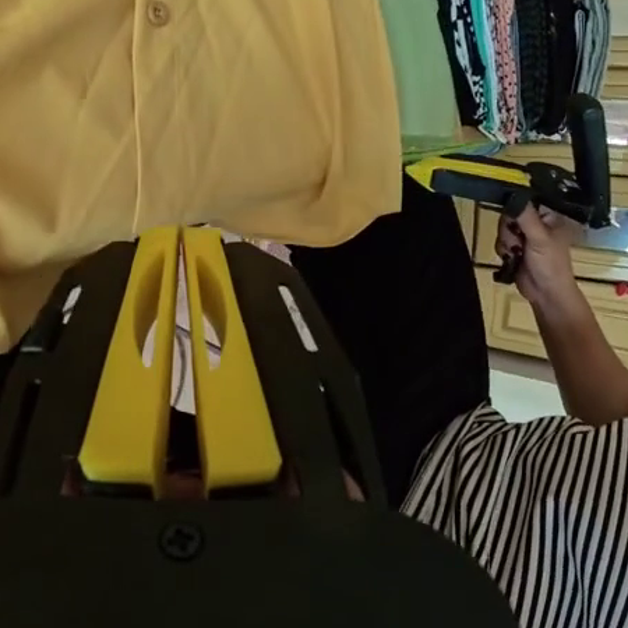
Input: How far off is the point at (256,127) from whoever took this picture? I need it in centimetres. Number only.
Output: 26.6
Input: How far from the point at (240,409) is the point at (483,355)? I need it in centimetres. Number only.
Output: 52.0
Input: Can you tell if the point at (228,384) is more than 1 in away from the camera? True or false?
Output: True
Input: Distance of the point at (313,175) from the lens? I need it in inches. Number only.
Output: 13.2
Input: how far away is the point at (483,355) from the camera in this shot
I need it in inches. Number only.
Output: 20.9
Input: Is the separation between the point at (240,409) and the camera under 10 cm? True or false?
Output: True
